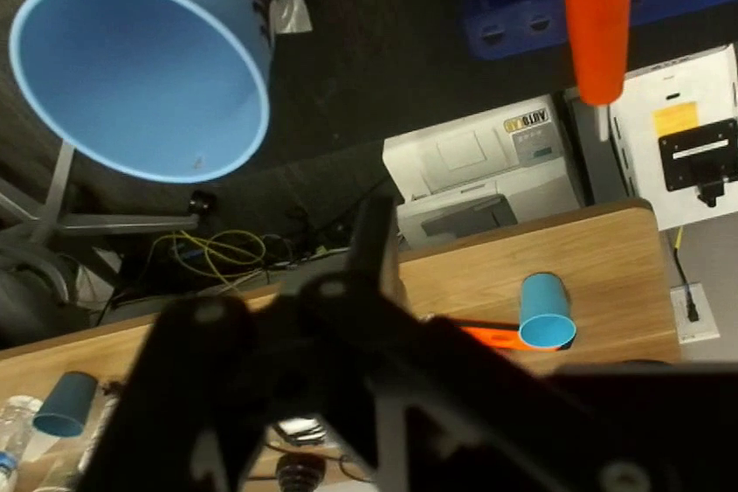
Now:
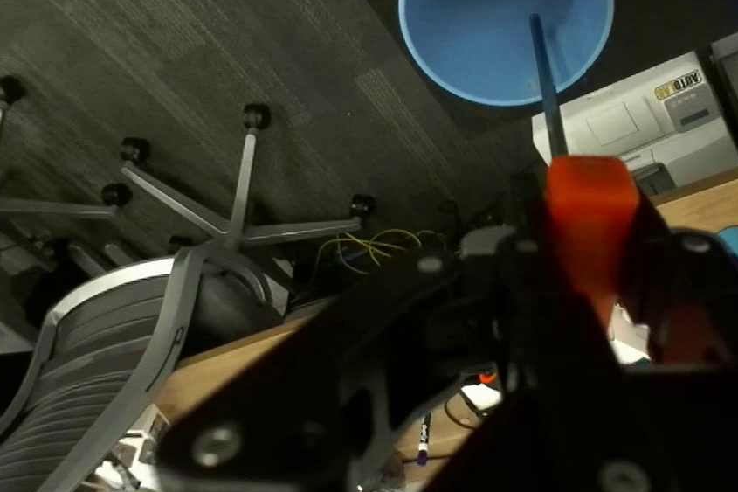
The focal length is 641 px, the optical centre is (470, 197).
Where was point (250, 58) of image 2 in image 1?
hidden
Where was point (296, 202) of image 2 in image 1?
[128, 191]
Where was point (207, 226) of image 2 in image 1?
[16, 210]
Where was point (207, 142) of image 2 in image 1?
[25, 116]
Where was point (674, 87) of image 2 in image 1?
[522, 122]
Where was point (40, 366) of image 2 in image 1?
out of view
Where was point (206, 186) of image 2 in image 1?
[23, 165]
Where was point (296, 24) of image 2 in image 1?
hidden
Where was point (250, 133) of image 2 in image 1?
hidden
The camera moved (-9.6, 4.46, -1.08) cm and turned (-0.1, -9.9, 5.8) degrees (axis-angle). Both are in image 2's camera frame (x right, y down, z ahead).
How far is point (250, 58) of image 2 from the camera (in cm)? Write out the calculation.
Same point in image 1: hidden, so can't triangulate
Depth by eye ≈ 147.2 cm
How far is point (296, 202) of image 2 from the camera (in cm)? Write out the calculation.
Same point in image 1: (128, 191)
Lens distortion: small
Corrected for the turn = (128, 191) rotated by (0.1, 9.9, -5.8) degrees = (260, 217)
Parallax in x = 260 − 296 = -36 px
Pixels from centre = 260 − 470 = -210 px
Depth = (focal length × move right − pixels from centre × move ahead) ÷ parallax = (641 × (-9.6) − (-210) × (-1.08)) ÷ (-36) = (-6153.6 − 226.8) ÷ (-36) = -6380.4 ÷ (-36) = 177.2 cm
